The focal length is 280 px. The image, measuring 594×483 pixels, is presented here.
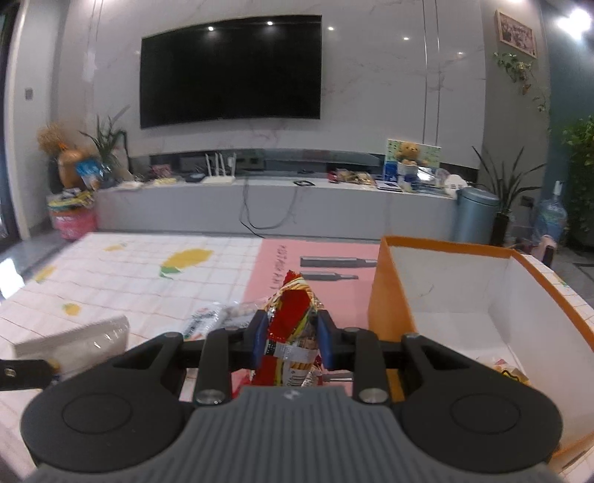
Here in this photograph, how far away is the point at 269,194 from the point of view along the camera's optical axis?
4.977 ft

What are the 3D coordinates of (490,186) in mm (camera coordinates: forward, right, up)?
(1613, 1439, 466)

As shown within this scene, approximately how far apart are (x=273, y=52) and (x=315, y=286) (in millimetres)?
1480

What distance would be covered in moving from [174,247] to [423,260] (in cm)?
46.7

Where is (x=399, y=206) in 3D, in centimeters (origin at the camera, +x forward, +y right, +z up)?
(149.2, 60.4, 25.2)

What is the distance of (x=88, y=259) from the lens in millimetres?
485

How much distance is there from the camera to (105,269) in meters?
0.448

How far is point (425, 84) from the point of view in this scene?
1.389 metres

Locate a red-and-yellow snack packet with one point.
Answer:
[293,327]

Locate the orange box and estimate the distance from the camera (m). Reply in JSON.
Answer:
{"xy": [390, 297], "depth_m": 0.247}

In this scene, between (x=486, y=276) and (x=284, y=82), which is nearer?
(x=486, y=276)

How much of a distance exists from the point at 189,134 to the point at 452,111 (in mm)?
1742

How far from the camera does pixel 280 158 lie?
1685 millimetres

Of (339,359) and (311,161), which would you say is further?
(311,161)

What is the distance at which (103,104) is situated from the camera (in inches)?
59.76

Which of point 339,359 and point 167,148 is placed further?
point 167,148

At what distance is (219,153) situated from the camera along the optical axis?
1.670m

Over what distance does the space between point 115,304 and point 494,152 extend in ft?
7.233

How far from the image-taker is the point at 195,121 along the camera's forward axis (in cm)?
151.0
